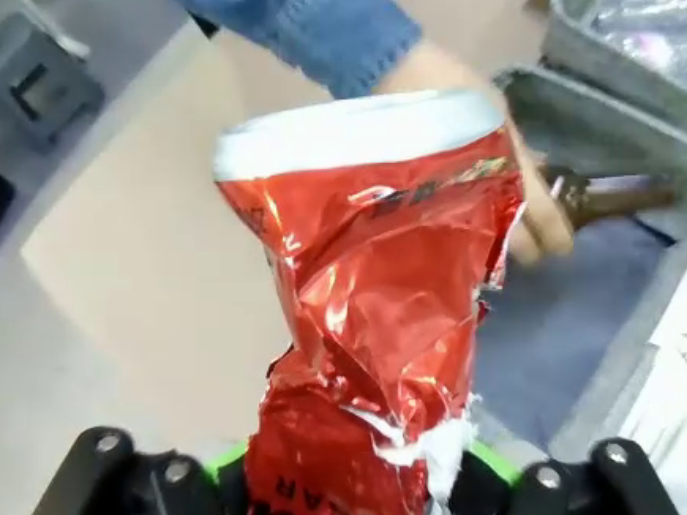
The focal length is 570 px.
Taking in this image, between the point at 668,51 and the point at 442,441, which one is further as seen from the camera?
the point at 668,51

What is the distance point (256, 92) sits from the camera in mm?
627

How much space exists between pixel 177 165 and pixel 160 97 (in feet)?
0.372

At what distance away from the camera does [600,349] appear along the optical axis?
438 millimetres

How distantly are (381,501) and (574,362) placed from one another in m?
0.383

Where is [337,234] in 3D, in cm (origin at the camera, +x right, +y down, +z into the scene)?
(-0.1, -0.4, 10.9)

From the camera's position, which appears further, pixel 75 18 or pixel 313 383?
pixel 75 18

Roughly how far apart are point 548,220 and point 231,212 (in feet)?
1.049

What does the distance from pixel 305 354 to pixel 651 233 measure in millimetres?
452

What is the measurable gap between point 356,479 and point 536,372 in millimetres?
375

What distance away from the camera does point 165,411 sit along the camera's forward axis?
1.640 ft

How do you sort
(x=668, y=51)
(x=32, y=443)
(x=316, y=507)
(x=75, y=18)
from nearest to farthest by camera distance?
(x=316, y=507) → (x=668, y=51) → (x=32, y=443) → (x=75, y=18)

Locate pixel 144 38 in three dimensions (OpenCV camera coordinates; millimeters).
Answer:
(-782, -873, 2055)

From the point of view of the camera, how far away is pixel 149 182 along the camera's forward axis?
1.996ft

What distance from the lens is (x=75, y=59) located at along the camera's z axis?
197.4 cm

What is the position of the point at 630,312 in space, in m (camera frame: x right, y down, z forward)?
(0.246, 0.045, 0.444)

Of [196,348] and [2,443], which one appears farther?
[2,443]

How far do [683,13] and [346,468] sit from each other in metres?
0.646

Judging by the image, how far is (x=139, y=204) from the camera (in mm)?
598

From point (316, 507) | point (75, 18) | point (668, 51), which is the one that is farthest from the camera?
point (75, 18)

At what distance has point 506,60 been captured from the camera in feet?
1.887

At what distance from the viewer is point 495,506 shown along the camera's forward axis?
107mm

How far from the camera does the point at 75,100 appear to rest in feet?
6.467
